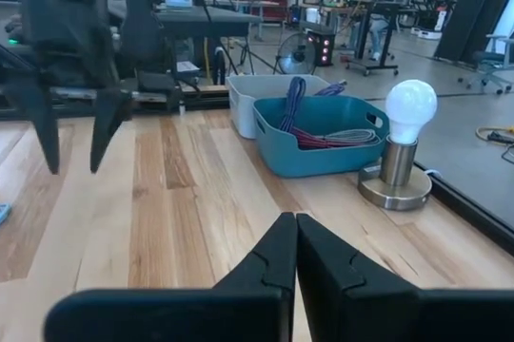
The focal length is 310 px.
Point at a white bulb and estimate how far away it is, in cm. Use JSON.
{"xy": [412, 96], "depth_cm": 35.4}
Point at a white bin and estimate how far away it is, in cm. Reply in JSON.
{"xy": [251, 86], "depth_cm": 63.4}
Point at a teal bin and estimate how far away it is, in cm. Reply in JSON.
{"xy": [329, 114], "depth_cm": 55.5}
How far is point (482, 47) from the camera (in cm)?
449.3
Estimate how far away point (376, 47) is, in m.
4.561
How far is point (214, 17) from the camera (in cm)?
100.3
